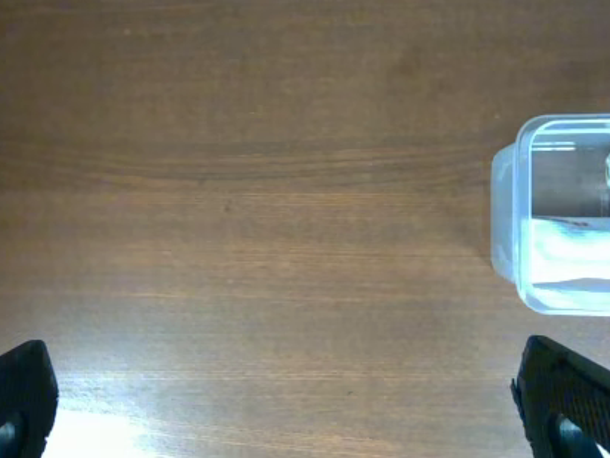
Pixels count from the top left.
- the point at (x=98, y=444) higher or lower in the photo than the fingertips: Lower.
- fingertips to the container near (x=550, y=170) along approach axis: 30.9 cm.
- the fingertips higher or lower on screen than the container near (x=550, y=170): Lower.
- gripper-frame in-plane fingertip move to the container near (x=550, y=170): Right by 22.3 cm, down by 8.9 cm.
